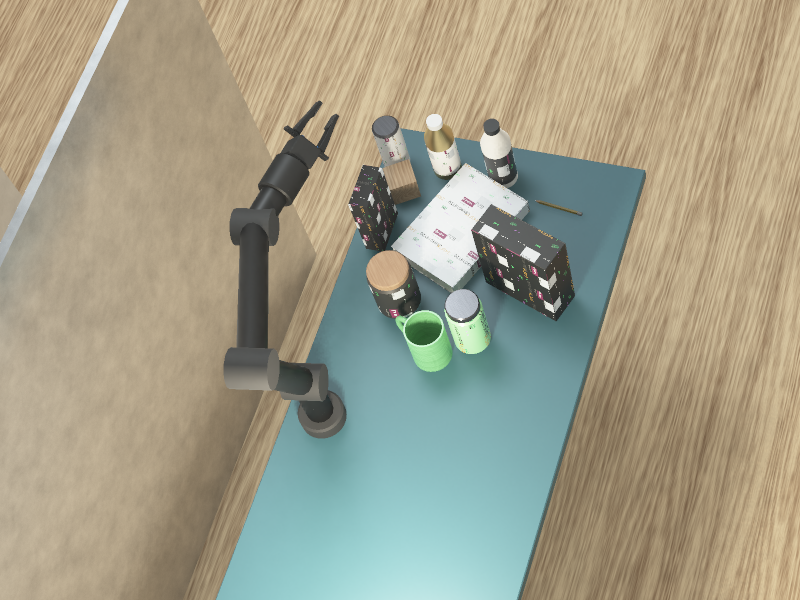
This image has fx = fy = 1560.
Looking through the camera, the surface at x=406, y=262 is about 2.85 meters away.
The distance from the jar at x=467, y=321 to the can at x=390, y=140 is 0.43 meters.
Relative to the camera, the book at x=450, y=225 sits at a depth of 2.97 meters.
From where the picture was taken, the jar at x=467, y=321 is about 2.76 meters away.
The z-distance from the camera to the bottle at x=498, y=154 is 2.92 meters.
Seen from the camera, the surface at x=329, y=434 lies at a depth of 2.83 meters.
